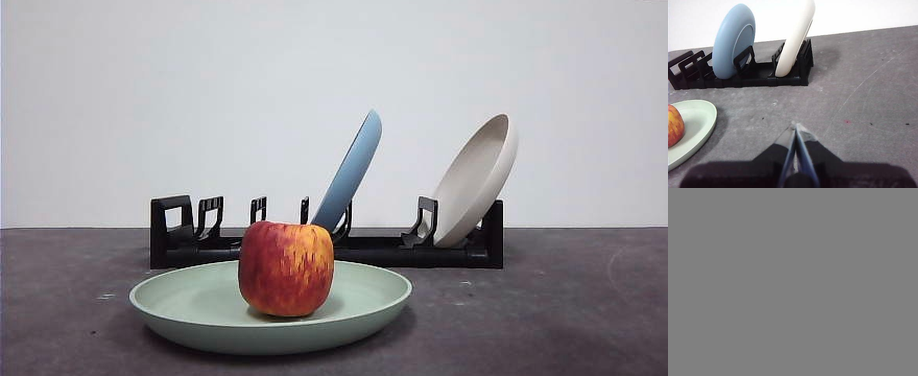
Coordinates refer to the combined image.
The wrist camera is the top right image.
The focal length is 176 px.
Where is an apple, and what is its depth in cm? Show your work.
Position in the image: (673, 125)
Edges: (676, 108), (676, 143)
Size in the image = 143 - 108 = 35 px
True size ~ 6.2 cm
Depth = focal length * true size / size in the image = 176 * 6.2 / 35 = 31.2 cm
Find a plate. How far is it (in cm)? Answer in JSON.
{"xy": [695, 129], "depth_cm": 34.9}
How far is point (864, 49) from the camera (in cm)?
53.8
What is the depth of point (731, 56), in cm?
41.7
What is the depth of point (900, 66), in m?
0.420
